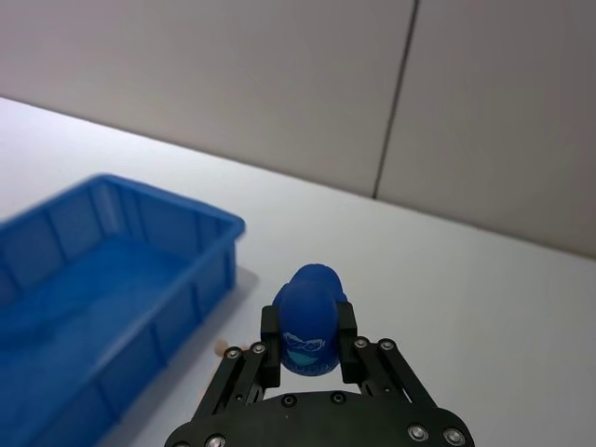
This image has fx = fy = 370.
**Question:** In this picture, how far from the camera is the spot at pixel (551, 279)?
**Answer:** 16 in.

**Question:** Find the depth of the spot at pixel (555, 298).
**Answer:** 15 in.

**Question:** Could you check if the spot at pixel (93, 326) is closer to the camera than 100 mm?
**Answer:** Nope.

